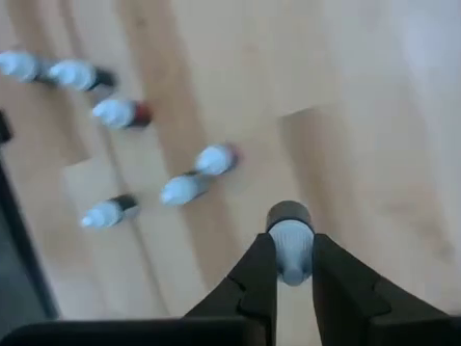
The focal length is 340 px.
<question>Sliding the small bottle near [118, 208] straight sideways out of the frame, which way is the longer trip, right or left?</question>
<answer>Right</answer>
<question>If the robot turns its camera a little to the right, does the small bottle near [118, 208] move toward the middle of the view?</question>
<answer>No</answer>
